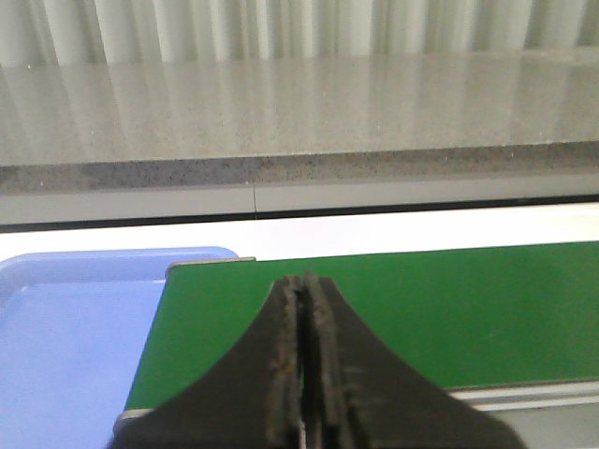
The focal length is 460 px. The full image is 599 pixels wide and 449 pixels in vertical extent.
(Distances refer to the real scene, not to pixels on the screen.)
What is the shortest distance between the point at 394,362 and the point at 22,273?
51.4 cm

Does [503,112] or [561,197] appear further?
[503,112]

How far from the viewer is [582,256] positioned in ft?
1.300

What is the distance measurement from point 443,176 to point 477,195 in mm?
61

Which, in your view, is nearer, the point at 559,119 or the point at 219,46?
the point at 559,119

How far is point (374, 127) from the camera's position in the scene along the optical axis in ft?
2.076

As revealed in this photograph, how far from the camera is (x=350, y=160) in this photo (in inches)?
22.35

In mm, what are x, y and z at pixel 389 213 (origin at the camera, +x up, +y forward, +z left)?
(-13, 605, -118)

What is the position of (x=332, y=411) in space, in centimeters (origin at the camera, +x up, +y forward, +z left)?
(-3.0, 6.6, -0.5)

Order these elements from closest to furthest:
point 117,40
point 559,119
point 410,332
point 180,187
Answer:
1. point 410,332
2. point 180,187
3. point 559,119
4. point 117,40

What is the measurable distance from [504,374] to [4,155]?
23.53 inches

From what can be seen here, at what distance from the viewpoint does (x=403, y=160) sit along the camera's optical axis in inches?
22.46

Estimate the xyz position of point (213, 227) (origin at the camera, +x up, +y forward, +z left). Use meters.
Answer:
(-0.031, 0.591, 0.111)

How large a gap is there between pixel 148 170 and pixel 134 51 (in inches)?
23.32

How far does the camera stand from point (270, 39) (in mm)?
1039

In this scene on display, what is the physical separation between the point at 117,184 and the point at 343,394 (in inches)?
21.99

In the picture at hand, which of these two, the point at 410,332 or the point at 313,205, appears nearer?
the point at 410,332

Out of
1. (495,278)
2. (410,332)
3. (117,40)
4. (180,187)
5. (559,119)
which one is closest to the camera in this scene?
(410,332)

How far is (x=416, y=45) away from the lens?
1043mm

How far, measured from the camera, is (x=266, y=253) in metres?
0.535

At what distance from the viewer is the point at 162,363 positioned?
311 millimetres

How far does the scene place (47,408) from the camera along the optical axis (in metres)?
0.362

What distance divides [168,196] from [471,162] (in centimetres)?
38.4
